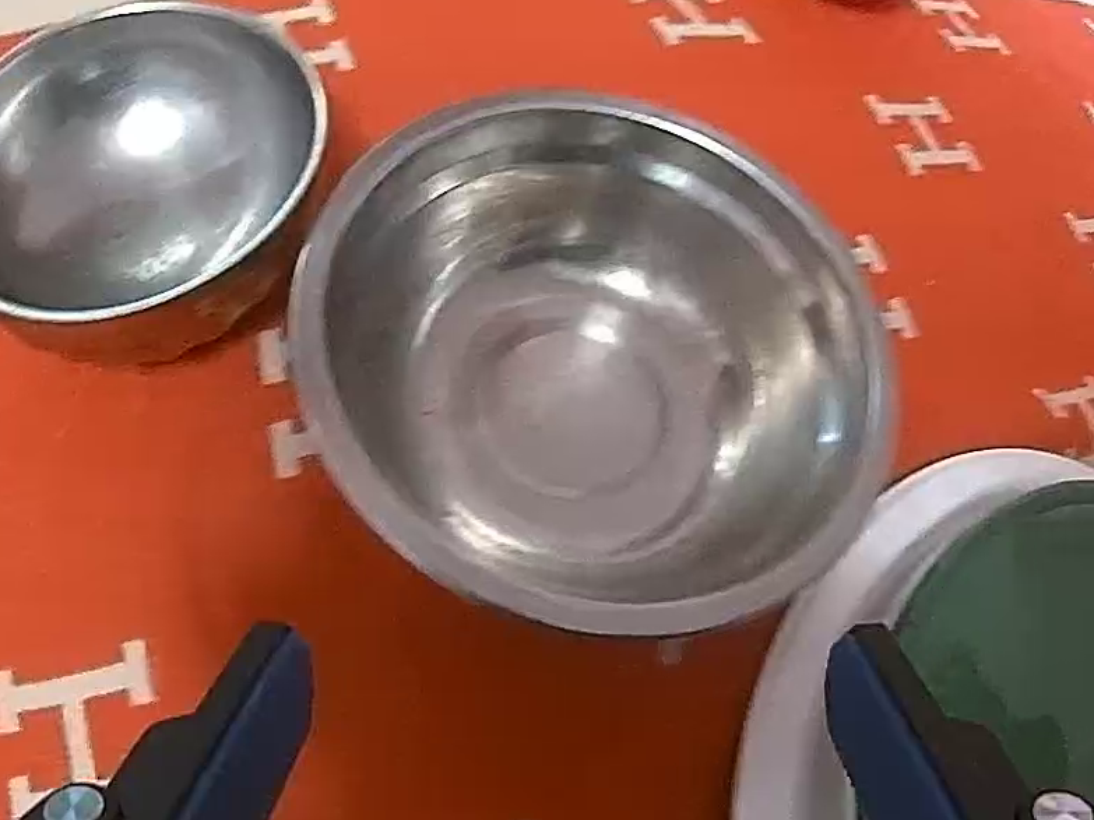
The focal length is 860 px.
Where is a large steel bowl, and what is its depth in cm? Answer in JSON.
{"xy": [594, 365], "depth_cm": 25.5}
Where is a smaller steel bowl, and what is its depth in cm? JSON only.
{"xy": [126, 176], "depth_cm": 21.8}
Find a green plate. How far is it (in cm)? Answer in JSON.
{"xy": [1083, 728], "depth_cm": 20.2}
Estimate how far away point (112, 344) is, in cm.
18.5
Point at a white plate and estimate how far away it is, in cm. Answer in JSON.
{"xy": [797, 784], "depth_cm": 19.5}
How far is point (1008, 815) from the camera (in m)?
0.07
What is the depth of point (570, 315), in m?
0.26
